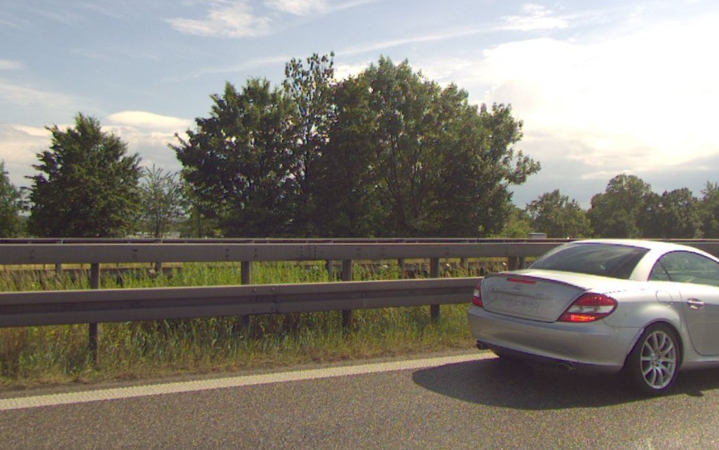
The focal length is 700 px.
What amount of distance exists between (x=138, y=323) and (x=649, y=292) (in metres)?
5.19

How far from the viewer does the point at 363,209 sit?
36376 millimetres

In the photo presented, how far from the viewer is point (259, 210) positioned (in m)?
35.8

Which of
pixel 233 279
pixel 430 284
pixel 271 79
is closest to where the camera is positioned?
pixel 233 279

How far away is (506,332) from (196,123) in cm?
3022

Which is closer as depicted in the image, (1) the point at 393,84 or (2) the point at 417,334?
(2) the point at 417,334

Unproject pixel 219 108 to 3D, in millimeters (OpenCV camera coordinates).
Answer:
(-7201, -5731, 35101)

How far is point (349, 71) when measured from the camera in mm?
35885

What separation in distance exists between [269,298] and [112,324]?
1741 millimetres

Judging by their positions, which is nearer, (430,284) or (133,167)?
(430,284)

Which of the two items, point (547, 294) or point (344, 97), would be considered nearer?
point (547, 294)

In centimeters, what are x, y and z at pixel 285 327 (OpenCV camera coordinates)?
(-86, 112, 796)

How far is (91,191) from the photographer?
36.5m

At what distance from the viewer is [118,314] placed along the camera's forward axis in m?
6.47

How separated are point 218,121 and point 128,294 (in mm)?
28661

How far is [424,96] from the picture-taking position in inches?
1401

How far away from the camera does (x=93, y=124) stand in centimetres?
3737

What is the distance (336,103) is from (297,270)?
27.6 meters

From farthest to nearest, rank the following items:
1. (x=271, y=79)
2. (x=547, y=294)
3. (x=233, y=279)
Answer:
(x=271, y=79), (x=233, y=279), (x=547, y=294)

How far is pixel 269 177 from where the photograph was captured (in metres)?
32.6

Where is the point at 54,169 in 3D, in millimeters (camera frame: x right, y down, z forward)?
(-17245, -3025, 37741)

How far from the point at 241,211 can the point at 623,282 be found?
28.8 m

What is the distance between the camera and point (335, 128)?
1374 inches
